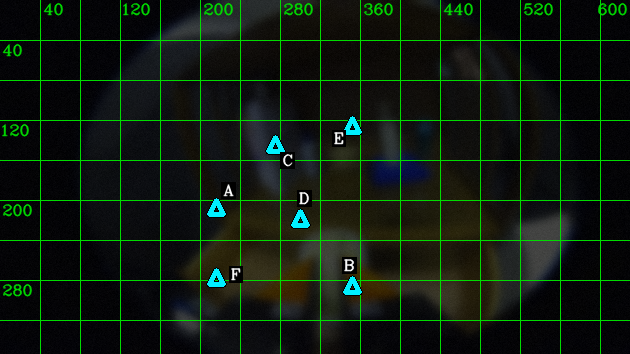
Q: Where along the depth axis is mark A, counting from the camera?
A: Depth: 32.5 cm.
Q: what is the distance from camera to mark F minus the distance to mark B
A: My estimate is 18.2 cm.
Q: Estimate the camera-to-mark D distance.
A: Close to 29.7 cm.
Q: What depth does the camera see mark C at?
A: Depth: 38.4 cm.
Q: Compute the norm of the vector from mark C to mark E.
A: About 24.3 cm apart.
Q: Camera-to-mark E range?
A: Depth: 48.4 cm.
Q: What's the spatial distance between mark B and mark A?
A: Around 34.0 cm, point to point.
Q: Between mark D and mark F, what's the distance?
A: They're about 26.2 cm apart.
